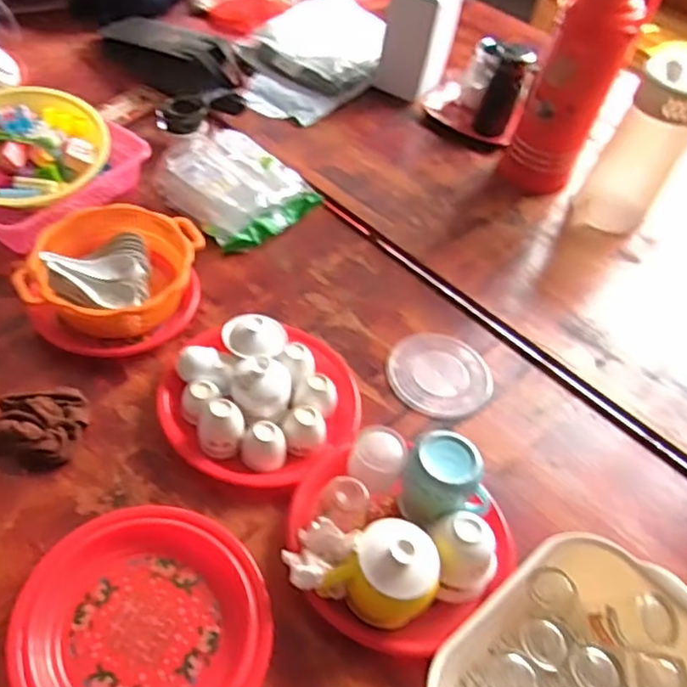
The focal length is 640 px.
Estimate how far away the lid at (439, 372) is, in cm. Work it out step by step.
Opposite edges: (386, 376), (492, 376)
True size ≈ 15.2 cm
Size in pixels = 492 − 386 = 106 px
Distance from the camera = focal length × true size ÷ size in pixels = 640 × 15.2 ÷ 106 = 91.8 cm
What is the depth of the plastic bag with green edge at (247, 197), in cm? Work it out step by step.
Opposite edges: (174, 145), (283, 232)
True size ≈ 23.8 cm
Size in pixels = √((283 − 174)² + (232 − 145)²) = 139 px
Distance from the camera = focal length × true size ÷ size in pixels = 640 × 23.8 ÷ 139 = 109.6 cm
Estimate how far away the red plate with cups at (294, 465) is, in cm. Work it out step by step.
Opposite edges: (155, 407), (361, 407)
True size ≈ 26.4 cm
Size in pixels = 361 − 155 = 206 px
Distance from the camera = focal length × true size ÷ size in pixels = 640 × 26.4 ÷ 206 = 82.0 cm
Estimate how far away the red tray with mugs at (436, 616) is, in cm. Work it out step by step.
Opposite edges: (294, 493), (509, 575)
True size ≈ 25.2 cm
Size in pixels = √((509 − 294)² + (575 − 493)²) = 230 px
Distance from the camera = focal length × true size ÷ size in pixels = 640 × 25.2 ÷ 230 = 70.1 cm
